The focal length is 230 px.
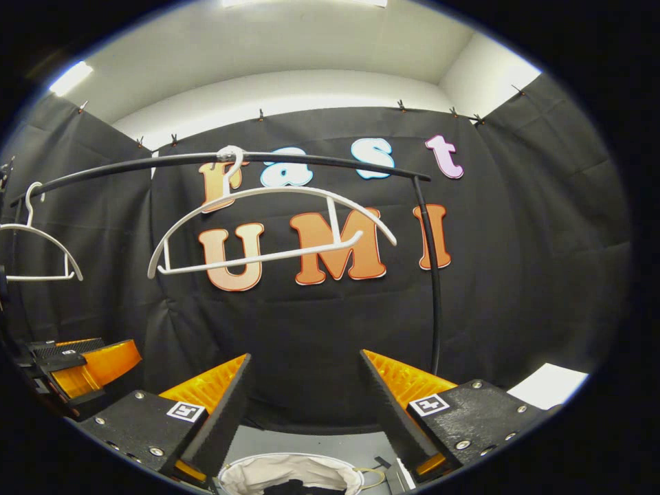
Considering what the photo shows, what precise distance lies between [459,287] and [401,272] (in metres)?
0.32

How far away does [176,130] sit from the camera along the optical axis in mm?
1129

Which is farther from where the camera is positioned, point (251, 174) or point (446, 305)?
point (251, 174)

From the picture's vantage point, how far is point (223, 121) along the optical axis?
1119 mm

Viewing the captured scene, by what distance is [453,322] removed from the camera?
2.799 ft

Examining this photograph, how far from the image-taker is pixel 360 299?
2.826 ft

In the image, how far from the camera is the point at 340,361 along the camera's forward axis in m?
0.82

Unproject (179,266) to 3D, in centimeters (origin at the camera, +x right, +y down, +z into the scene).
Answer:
(-75.2, 10.6, 92.2)

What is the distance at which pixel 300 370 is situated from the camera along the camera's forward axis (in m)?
0.82

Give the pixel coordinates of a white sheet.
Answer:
[550, 385]

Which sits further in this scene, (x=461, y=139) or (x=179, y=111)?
(x=179, y=111)

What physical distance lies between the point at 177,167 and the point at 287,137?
679mm

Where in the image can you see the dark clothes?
[290,487]

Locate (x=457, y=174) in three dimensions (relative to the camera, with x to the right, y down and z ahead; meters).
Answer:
(0.668, -0.418, 0.942)

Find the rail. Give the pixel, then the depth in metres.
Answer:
(300,159), 0.361 metres

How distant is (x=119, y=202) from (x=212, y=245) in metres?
0.59

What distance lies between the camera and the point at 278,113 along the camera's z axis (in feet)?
3.62

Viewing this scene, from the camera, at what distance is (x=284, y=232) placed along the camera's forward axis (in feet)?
3.12

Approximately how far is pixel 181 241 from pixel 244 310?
540 mm

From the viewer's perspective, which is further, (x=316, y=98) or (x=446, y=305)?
(x=316, y=98)
